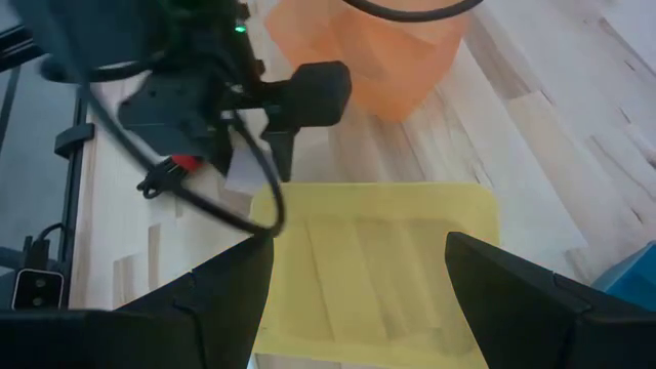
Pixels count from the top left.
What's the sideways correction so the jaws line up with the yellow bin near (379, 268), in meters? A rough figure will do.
0.03 meters to the right.
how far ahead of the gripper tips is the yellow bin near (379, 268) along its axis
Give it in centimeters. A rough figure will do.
16 centimeters.
